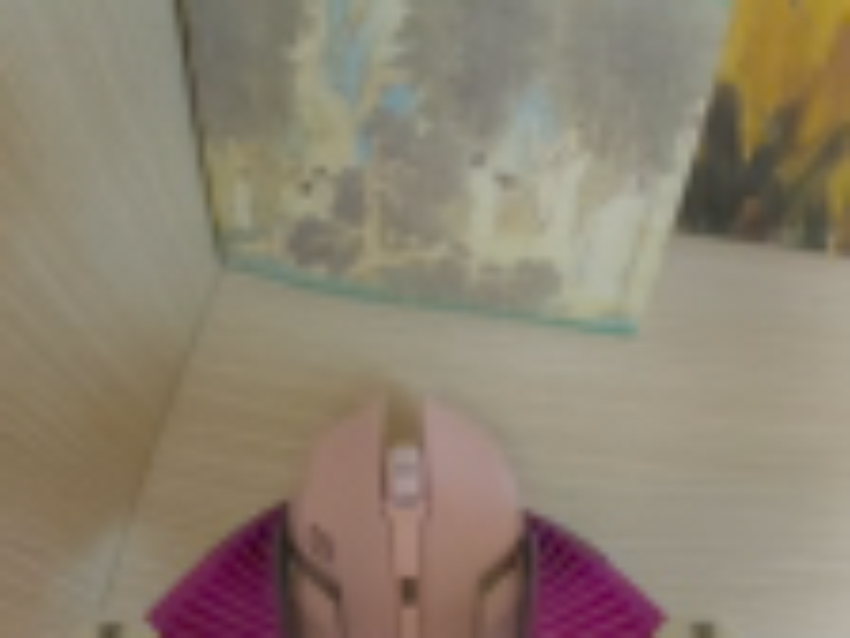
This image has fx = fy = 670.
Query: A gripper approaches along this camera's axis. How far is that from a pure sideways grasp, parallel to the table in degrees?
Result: 58
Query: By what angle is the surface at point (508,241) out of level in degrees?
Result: 75
